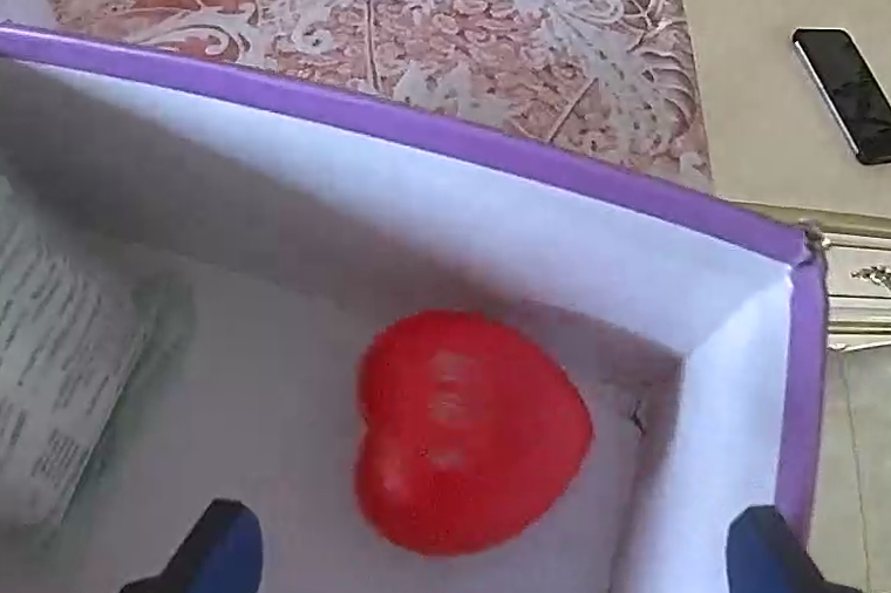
If the image were cropped to keep only x < width / 2, would the phone be cut out?
a: yes b: no
a: yes
Rotating the picture 90 degrees counterclockwise, which would sit farther left, the heart or the phone?
a: the heart b: the phone
b: the phone
Which way, left or right, should the phone be pushed, as seen from the camera, to bring it to the middle of the picture?
a: left b: right
a: left
Would a student be correct in claiming the camera is closer to the phone than to the heart?
a: no b: yes
a: no
In a depth image where larger numbers mean farther from the camera, which would have the larger value, the phone or the heart?
a: the phone b: the heart
a: the phone
